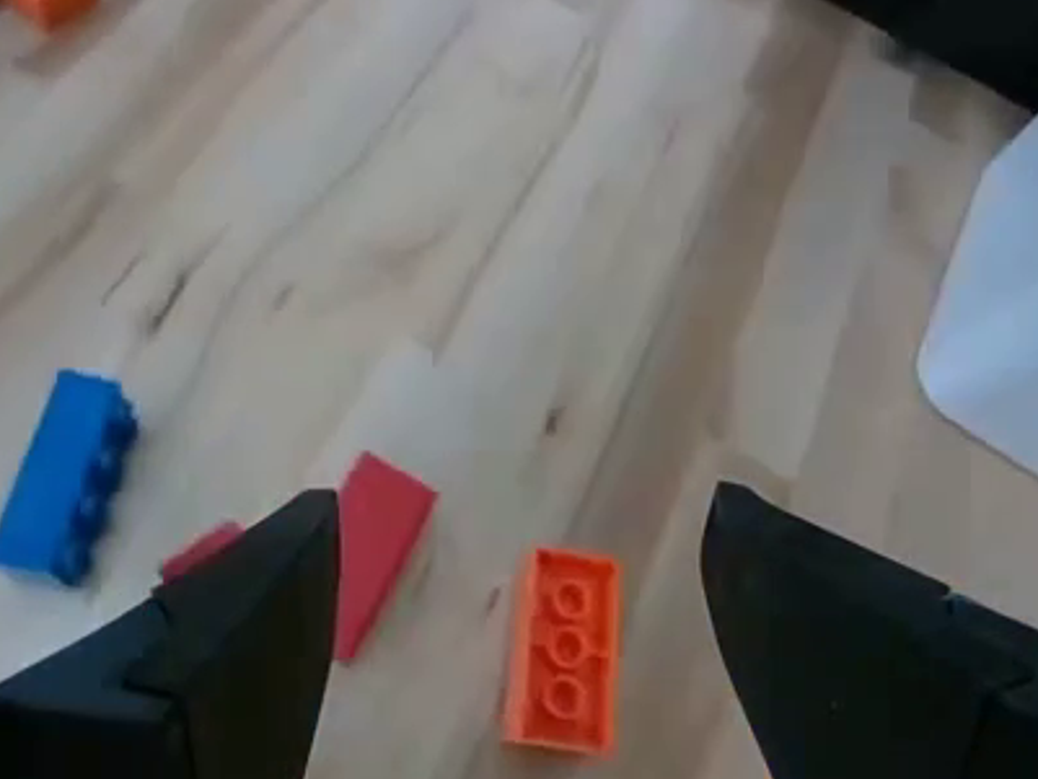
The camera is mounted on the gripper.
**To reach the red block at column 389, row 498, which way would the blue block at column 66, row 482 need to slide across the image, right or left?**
right

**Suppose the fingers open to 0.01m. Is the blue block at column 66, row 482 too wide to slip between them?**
yep

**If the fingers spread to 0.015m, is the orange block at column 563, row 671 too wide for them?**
yep

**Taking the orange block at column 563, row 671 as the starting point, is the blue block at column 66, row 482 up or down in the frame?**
up

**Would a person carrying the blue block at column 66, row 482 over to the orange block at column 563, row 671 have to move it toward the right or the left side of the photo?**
right

